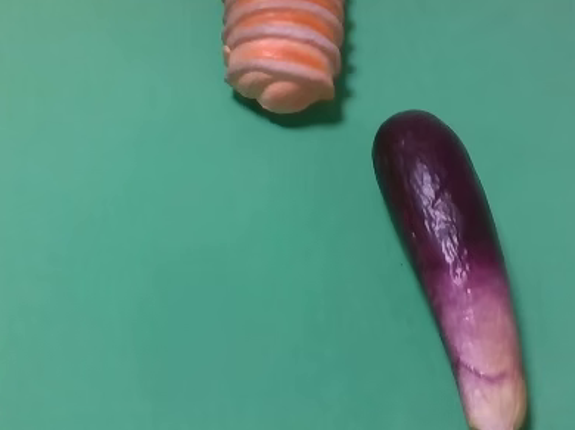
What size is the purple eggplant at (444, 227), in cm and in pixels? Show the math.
Real size ≈ 12.5 cm
Opposite edges: (402, 112), (519, 428)
Size in the image = sqrt((519 - 402)^2 + (428 - 112)^2) = 337 px
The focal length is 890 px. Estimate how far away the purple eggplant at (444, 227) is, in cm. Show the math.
Distance from the camera = focal length * real size / size in the image = 890 * 12.5 / 337 = 33.0 cm
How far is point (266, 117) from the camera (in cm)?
40.4
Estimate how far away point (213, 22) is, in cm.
44.0
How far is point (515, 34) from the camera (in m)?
0.436
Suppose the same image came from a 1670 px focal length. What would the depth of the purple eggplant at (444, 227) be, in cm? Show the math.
Distance from the camera = focal length * real size / size in the image = 1670 * 12.5 / 337 = 61.9 cm
